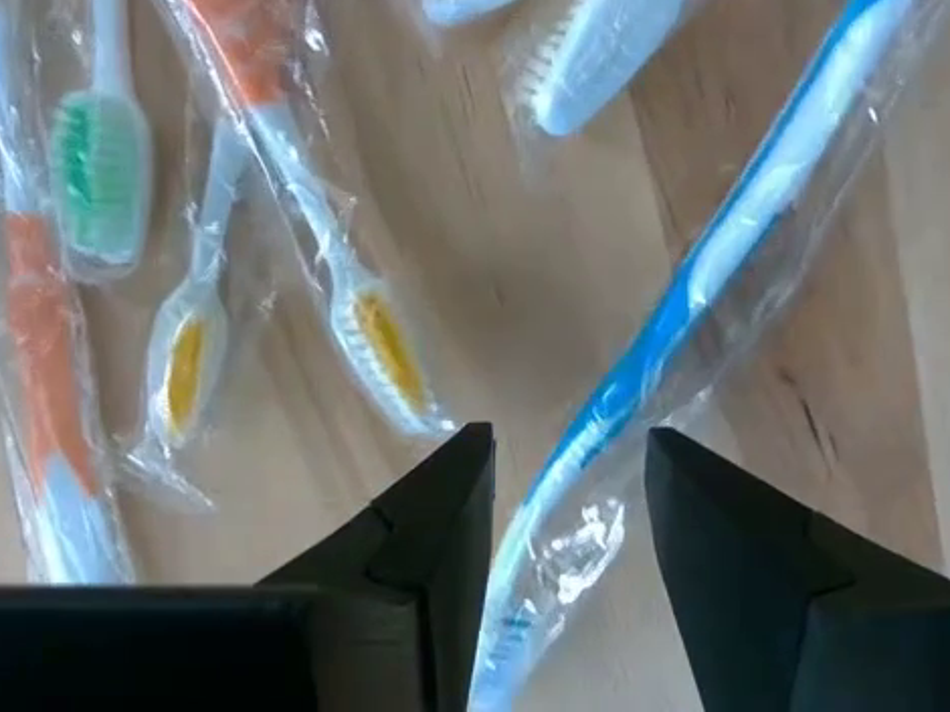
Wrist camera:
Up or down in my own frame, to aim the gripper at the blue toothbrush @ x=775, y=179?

up

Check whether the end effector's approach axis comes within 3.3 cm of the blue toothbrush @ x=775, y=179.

no

